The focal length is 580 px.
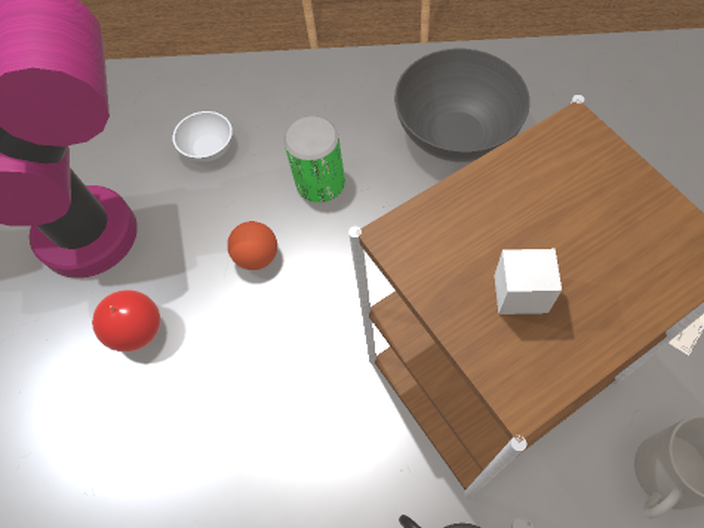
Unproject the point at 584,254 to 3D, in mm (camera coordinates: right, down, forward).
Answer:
(180, -8, 438)

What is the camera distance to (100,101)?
595 millimetres

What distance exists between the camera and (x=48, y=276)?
33.32 inches

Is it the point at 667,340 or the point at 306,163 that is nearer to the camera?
the point at 667,340

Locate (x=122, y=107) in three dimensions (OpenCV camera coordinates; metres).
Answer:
(-0.371, -0.253, 0.983)

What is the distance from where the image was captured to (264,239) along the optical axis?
30.71 inches

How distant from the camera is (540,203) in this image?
46.1cm

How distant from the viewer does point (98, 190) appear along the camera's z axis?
34.06 inches

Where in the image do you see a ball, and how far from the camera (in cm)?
(252, 245), 77.3 cm

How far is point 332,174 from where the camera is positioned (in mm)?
819

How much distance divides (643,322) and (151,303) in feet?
1.919

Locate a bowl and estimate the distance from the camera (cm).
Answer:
[203,135], 93.9 cm

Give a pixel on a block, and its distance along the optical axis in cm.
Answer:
[526, 281], 38.7 cm

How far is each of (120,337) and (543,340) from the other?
528mm

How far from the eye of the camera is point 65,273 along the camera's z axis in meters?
0.827

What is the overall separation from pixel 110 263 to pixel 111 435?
23.6cm

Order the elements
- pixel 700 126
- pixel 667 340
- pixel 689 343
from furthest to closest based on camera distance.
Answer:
pixel 700 126 > pixel 689 343 > pixel 667 340

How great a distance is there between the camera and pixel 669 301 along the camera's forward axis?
41.4 cm

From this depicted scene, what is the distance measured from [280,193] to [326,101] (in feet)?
0.619
